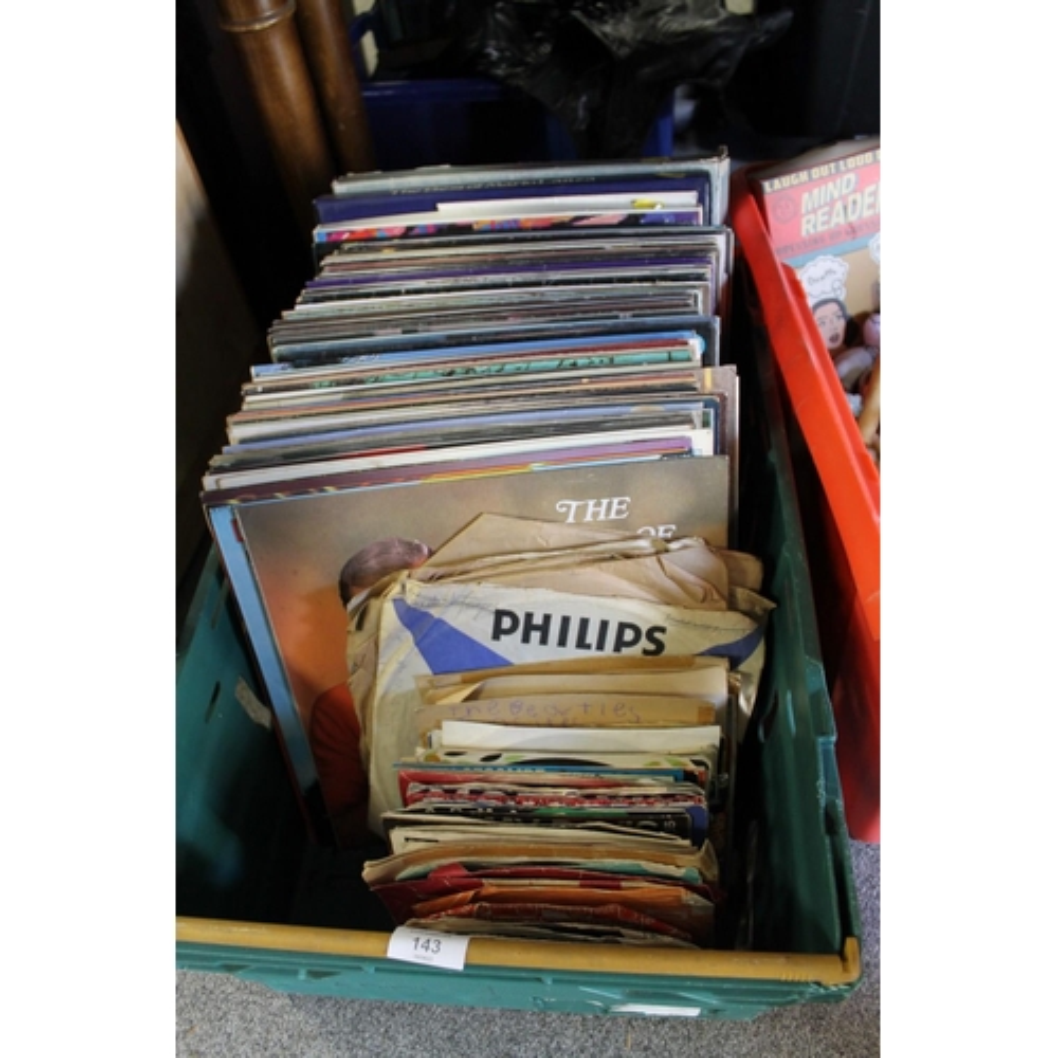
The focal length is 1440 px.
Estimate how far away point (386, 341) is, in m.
0.883
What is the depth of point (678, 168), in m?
0.952
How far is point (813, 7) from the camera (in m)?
1.281
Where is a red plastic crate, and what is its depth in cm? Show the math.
Position in the image: (826, 511)
Endpoints: (743, 174), (877, 841)
Size in the image = √((877 − 743)² + (841 − 174)²) = 680 px
True size ≈ 44.2 cm
Depth = focal length × true size ÷ size in the image = 1440 × 44.2 ÷ 680 = 93.6 cm
